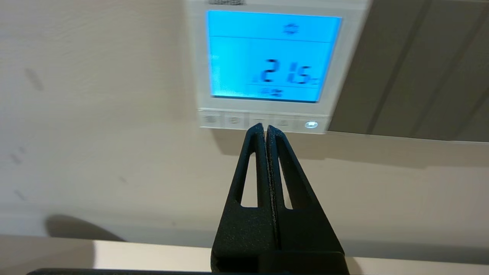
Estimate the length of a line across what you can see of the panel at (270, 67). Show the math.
Actual size ≈ 8.4 cm
Edge pixels: (196, 67), (347, 67)
Size in pixels = 347 − 196 = 151 px
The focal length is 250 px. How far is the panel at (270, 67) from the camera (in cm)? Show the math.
Distance from the camera = focal length × actual size ÷ size in pixels = 250 × 8.4 ÷ 151 = 13.9 cm
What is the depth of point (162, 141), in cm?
20.8
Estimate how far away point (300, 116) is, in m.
0.161
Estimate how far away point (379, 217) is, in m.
0.275
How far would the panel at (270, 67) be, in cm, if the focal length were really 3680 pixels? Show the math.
Distance from the camera = focal length × actual size ÷ size in pixels = 3680 × 8.4 ÷ 151 = 204.7 cm
